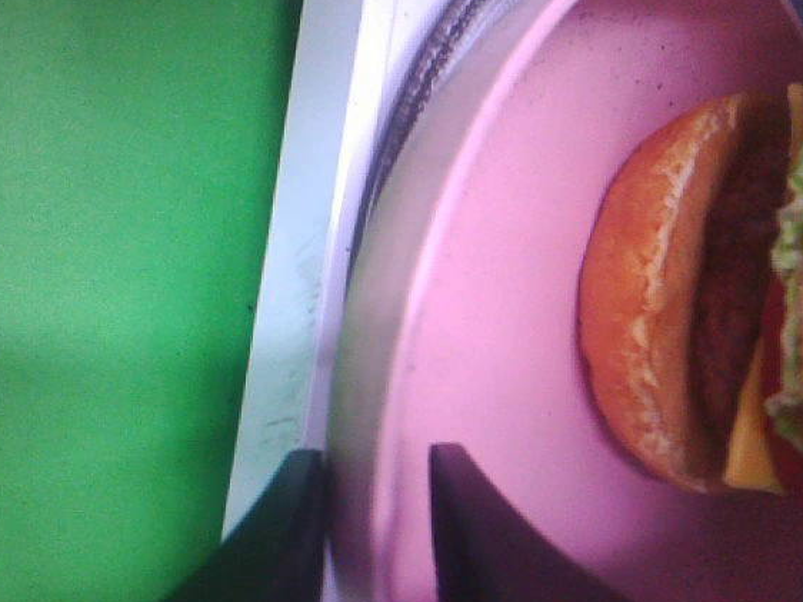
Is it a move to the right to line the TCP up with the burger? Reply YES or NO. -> YES
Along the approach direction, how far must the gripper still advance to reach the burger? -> about 7.2 centimeters
